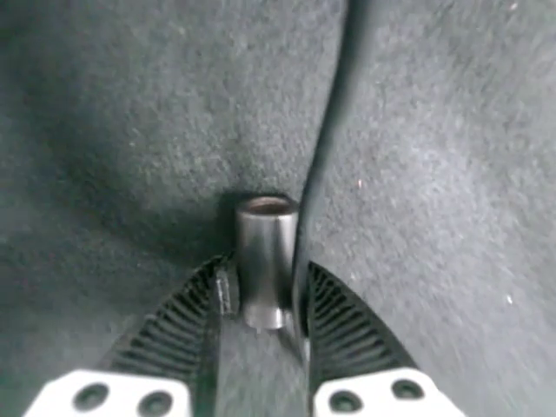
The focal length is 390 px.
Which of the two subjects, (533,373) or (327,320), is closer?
(327,320)

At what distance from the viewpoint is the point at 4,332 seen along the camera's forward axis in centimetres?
13.7

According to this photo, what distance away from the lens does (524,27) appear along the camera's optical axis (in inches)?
4.25

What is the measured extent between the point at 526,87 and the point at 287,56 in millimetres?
69

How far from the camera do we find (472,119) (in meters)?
0.117

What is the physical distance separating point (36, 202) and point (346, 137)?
0.339ft

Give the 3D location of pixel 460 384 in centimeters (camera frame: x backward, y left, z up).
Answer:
(-14.4, -6.3, -6.4)

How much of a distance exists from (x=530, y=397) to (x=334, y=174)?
0.112 meters

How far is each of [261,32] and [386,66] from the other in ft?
0.120

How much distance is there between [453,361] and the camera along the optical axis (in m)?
0.142

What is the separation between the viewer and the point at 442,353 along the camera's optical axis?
141 mm

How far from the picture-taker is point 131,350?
0.087m

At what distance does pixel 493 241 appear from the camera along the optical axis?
0.129 m

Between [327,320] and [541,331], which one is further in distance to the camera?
[541,331]

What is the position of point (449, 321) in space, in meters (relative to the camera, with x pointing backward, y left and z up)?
(-0.138, -0.056, -0.039)

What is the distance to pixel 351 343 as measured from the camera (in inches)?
3.61

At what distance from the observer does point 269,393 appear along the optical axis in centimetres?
14.6

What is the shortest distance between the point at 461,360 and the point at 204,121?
122mm

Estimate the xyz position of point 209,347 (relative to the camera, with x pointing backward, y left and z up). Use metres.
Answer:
(-0.095, 0.019, -0.033)

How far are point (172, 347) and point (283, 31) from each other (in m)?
0.088
